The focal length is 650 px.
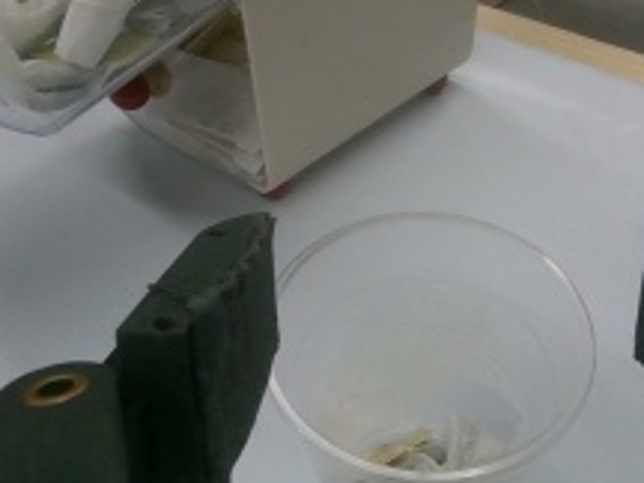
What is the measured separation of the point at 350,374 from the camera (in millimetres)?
179

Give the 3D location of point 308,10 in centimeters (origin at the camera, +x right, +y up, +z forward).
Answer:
(-0.5, 8.9, 24.8)

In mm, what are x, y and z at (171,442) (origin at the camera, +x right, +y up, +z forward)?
(-16, -22, 75)

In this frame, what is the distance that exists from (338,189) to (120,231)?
10.0 centimetres

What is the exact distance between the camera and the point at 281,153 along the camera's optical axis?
279 millimetres

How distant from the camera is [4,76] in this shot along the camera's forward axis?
0.19 metres

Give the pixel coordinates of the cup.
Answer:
[514,448]

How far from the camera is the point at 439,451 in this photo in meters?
0.18

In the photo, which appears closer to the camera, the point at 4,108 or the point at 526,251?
the point at 526,251

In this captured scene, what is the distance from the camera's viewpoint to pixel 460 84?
1.219 feet

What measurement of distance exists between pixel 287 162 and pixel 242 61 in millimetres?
50

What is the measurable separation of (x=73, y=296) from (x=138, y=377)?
8.67 inches

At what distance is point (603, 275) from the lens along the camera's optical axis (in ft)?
0.86

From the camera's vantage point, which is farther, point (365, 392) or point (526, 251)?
point (365, 392)

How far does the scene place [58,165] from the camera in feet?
1.12

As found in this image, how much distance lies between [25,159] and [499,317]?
27.5 cm

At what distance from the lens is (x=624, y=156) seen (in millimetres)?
318

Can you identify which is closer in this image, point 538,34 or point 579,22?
point 538,34
